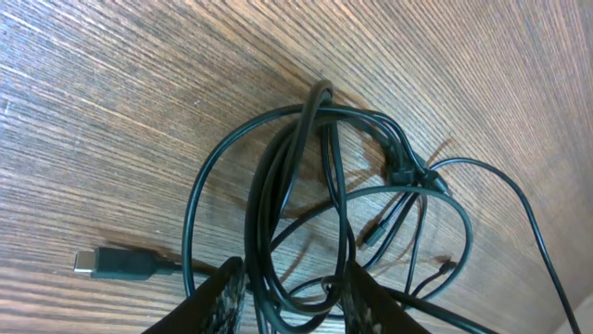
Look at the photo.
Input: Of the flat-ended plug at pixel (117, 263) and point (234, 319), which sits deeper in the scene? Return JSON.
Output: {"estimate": "flat-ended plug at pixel (117, 263)"}
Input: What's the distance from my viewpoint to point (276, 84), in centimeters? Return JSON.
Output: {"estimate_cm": 13.3}
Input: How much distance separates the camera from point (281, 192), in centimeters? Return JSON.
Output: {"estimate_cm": 11.3}
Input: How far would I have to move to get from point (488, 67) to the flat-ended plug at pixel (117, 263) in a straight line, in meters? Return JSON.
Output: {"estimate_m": 0.232}
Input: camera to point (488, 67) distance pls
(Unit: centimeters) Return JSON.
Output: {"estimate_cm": 19.1}
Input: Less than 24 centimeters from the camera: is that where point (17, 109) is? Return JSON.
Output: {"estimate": true}
